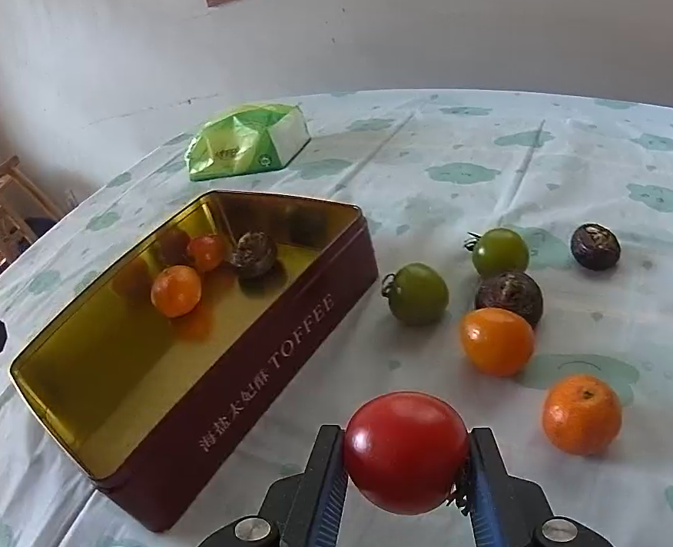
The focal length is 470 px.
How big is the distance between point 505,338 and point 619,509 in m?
0.10

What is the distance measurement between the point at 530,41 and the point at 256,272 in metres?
0.69

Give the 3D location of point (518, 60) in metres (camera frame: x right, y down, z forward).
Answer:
(0.321, -0.405, 0.768)

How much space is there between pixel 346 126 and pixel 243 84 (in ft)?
2.15

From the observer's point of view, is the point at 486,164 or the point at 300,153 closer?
the point at 486,164

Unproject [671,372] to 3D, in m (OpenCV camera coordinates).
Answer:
(0.181, 0.051, 0.206)

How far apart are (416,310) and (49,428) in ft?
0.76

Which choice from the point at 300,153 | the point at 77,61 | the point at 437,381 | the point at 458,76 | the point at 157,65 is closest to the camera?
the point at 437,381

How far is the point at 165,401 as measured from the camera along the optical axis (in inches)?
11.34

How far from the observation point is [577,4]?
0.65 metres

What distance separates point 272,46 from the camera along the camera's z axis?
1.03 metres

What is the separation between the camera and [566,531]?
6.8cm

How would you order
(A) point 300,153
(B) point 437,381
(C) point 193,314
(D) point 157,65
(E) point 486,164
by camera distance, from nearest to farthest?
(B) point 437,381
(C) point 193,314
(E) point 486,164
(A) point 300,153
(D) point 157,65

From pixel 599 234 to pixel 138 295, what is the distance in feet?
1.18

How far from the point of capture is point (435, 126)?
1.802 ft

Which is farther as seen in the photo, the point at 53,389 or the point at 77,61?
the point at 77,61

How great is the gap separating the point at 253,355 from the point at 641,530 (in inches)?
8.26

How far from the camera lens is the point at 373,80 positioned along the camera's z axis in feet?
3.13

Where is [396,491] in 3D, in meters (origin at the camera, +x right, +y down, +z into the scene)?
(0.013, 0.050, 0.099)

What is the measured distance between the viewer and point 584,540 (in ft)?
0.21

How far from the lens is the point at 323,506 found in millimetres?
89

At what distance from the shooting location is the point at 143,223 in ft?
1.73

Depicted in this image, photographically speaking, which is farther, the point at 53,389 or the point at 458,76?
the point at 458,76
